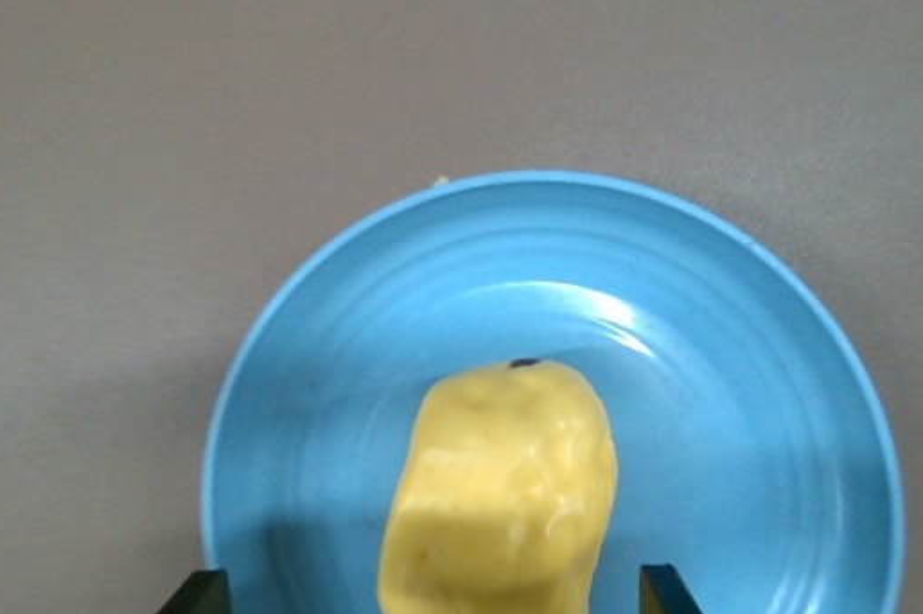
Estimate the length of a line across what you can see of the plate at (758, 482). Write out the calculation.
Real size ≈ 19.2 cm
Edge pixels: (205, 464), (896, 464)
Size in pixels = 896 − 205 = 691 px
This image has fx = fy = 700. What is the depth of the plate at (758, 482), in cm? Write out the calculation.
Distance from the camera = focal length × real size ÷ size in pixels = 700 × 19.2 ÷ 691 = 19.5 cm
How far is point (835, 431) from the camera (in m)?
0.19
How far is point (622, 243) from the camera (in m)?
0.20
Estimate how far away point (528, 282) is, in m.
0.21
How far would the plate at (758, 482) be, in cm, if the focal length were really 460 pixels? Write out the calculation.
Distance from the camera = focal length × real size ÷ size in pixels = 460 × 19.2 ÷ 691 = 12.8 cm
